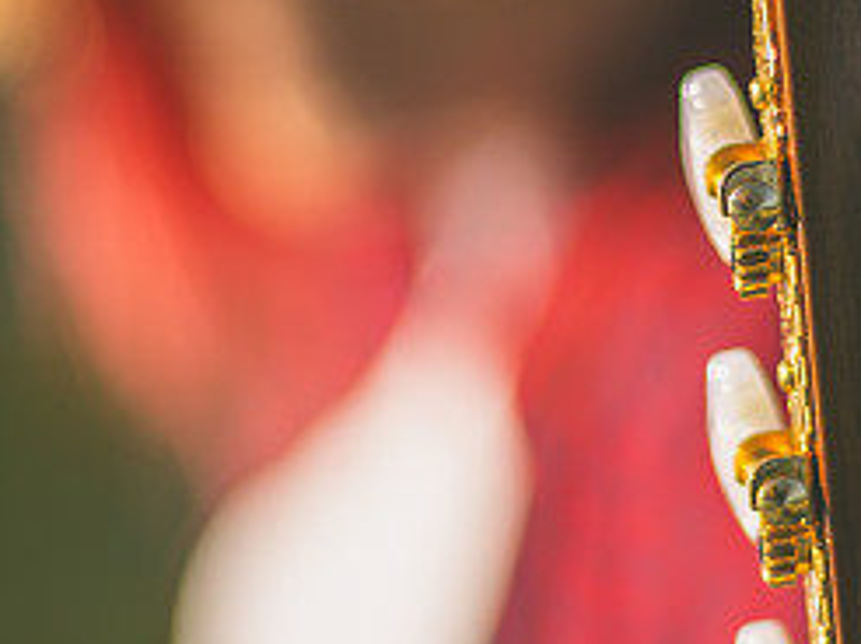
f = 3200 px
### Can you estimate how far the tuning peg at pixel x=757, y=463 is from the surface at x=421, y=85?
Close to 273 millimetres.

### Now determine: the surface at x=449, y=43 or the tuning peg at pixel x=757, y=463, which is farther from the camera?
The surface at x=449, y=43.

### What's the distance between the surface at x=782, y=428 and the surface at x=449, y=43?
257 millimetres or so.

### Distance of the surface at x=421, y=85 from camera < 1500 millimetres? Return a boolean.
true

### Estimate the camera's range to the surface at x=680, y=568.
About 575 millimetres.

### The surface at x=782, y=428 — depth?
405 millimetres, roughly.

